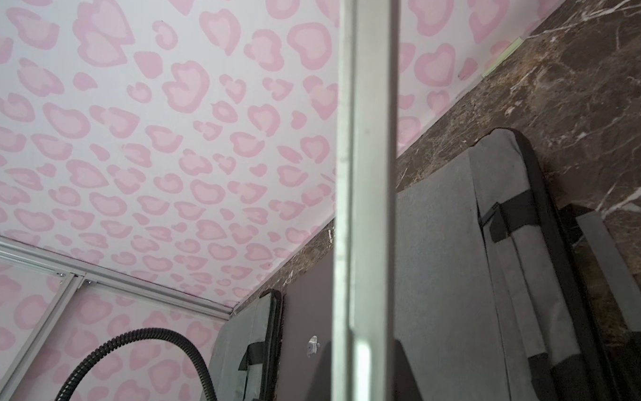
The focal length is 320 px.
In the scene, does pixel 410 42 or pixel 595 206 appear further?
pixel 410 42

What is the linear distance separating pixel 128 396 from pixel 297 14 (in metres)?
0.885

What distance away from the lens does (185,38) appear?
515 mm

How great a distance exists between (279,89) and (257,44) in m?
0.079

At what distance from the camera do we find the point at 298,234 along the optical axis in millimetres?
817

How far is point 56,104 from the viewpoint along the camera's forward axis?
0.606m

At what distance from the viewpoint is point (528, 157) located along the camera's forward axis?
32.7 centimetres

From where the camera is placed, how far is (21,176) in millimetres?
721

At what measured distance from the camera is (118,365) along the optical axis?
0.858 metres

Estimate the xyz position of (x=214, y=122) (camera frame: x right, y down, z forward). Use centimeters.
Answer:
(-19.6, -13.9, 61.5)

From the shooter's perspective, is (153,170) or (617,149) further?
(153,170)

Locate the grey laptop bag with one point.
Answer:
[441,285]

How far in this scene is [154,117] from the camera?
61.6 centimetres

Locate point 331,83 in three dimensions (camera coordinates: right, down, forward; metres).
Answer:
(0.022, -0.193, 0.548)

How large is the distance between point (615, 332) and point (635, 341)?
1.3cm

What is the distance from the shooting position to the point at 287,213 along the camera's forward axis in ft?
2.529

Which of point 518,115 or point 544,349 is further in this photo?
point 518,115

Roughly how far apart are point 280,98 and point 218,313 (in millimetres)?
712
